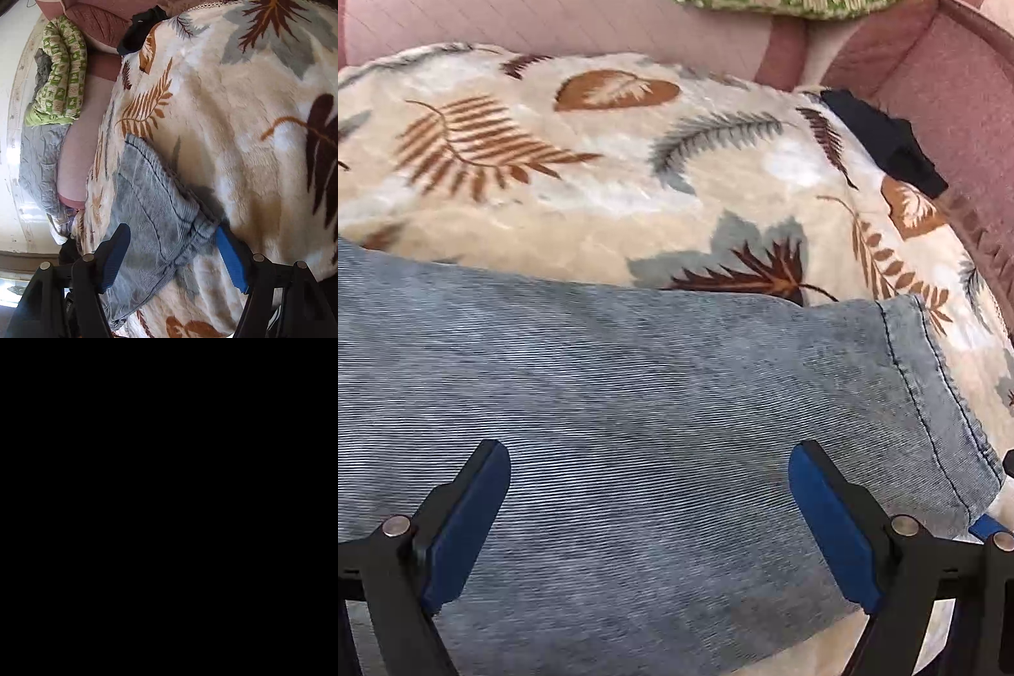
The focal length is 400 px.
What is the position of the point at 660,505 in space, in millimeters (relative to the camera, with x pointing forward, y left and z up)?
(155, 6, -70)

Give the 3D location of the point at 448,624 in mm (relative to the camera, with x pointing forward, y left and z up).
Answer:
(94, 77, -101)

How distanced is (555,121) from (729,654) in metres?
0.370

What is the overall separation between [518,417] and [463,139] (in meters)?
0.225

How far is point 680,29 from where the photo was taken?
1.402 ft

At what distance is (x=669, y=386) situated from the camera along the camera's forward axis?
0.186 metres

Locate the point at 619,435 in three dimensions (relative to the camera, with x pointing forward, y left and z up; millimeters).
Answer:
(166, 24, -42)

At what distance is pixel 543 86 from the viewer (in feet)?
1.031

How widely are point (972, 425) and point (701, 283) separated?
0.224 m

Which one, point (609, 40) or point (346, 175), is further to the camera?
point (609, 40)

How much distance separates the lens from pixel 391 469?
0.120 meters

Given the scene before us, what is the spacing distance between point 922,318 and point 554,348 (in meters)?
0.263

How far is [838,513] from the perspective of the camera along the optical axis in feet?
0.255

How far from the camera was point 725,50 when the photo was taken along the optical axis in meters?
0.470

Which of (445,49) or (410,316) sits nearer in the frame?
(410,316)

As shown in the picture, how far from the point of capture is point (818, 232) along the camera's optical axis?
0.295 m

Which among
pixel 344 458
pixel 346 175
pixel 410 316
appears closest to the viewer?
pixel 344 458

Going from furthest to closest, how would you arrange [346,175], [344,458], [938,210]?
[938,210]
[346,175]
[344,458]

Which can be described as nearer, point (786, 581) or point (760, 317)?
point (786, 581)

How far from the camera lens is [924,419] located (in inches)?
8.68

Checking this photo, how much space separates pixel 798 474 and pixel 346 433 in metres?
0.170

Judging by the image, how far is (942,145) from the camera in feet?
1.627

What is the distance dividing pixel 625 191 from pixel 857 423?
21.0 centimetres
